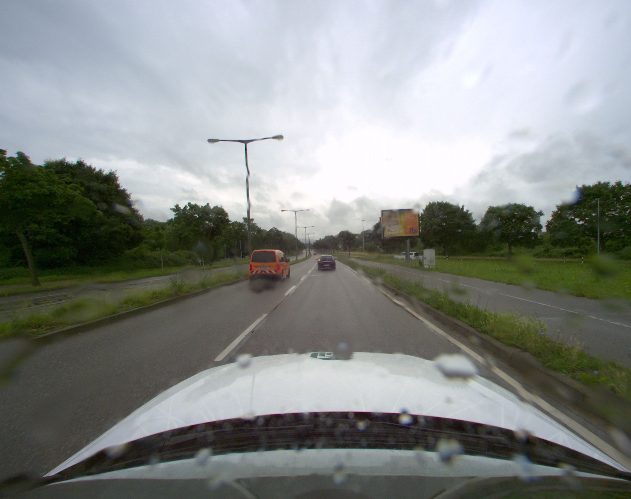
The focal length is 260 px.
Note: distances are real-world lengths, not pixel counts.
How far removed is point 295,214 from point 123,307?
45.6m

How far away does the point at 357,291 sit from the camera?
395 inches

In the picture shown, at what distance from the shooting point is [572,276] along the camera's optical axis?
9.84 m

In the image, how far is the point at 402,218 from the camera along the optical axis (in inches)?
995

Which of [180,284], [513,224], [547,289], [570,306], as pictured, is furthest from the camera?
[513,224]

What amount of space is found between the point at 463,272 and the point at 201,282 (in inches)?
507

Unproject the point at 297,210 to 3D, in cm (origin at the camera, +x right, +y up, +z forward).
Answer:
(-346, 760, 5187)

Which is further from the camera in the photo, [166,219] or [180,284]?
[166,219]

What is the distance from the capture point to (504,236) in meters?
45.6

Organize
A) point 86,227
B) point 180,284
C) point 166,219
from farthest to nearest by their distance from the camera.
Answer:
point 166,219
point 86,227
point 180,284

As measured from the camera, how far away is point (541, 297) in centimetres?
653

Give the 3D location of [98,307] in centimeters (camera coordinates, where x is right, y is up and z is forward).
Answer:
(-510, -135, 640)

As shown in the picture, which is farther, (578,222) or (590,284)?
(578,222)

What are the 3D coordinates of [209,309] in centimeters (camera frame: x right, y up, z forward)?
(-291, -165, 738)

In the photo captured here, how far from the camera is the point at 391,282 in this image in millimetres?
10528

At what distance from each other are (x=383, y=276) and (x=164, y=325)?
32.8 ft

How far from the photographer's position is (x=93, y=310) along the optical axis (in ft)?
20.6

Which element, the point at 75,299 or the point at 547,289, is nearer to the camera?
the point at 75,299

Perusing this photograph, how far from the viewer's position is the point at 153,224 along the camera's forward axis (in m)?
29.8

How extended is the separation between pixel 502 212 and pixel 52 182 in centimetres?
5561

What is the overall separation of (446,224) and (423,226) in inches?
171

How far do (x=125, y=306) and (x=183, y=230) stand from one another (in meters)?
33.7

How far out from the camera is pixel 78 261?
31.1m
